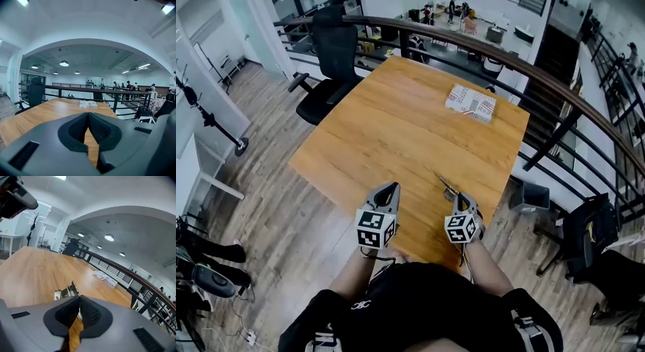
### Depth of the box at 105,280 from the viewer? Give it in metres.
0.53

### Please tell me whether the spot at 57,242 or the spot at 54,277 is farther from the camera.
spot at 57,242

### How far off is the spot at 41,228 from whoever took this picture? Give it in metres.
1.89

### checking depth order, the spot at 97,222 or the spot at 97,284 nearer the camera?
spot at 97,284

### Farther one, the spot at 47,260 or the spot at 53,224?
spot at 53,224

